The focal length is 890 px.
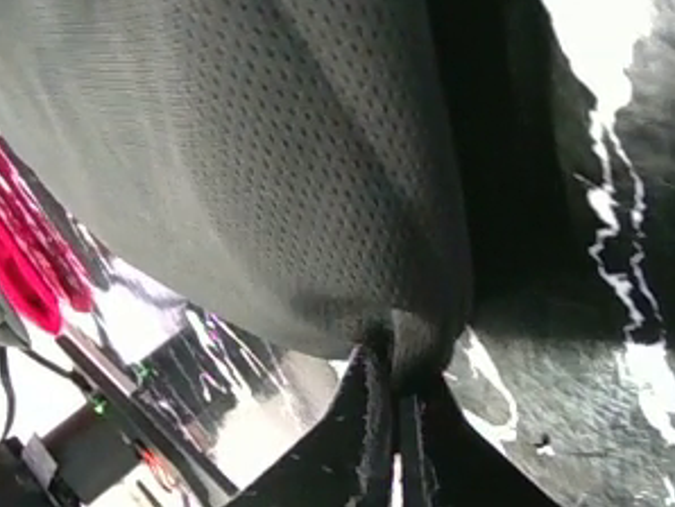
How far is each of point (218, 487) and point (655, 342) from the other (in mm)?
483

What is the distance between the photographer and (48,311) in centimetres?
61.8

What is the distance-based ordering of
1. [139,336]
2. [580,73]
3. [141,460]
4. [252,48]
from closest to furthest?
[580,73] < [252,48] < [139,336] < [141,460]

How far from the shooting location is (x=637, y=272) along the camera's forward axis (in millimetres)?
100

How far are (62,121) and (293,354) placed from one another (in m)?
0.085

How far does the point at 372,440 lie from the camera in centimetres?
10.2

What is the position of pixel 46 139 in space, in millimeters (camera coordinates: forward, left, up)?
(211, 67, 27)

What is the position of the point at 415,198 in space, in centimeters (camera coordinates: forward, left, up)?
(11.2, -1.0, 0.7)

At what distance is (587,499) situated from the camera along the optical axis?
148mm

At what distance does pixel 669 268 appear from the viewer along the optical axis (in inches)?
3.75

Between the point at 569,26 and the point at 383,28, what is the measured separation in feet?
0.072

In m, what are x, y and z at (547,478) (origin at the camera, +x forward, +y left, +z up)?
(0.157, -0.038, -0.040)

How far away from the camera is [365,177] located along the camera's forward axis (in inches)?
4.46

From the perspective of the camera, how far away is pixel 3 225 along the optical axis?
0.577m

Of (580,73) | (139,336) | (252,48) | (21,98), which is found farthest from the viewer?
(139,336)

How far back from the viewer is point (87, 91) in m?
0.170

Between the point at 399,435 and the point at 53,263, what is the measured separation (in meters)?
0.455

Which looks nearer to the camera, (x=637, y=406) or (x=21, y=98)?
(x=637, y=406)

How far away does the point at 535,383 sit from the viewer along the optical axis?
0.137 metres

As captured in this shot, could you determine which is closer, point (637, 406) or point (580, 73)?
point (580, 73)

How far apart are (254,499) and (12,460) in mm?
603

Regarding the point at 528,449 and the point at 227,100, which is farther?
the point at 528,449

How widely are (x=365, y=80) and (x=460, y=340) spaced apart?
6.1 cm
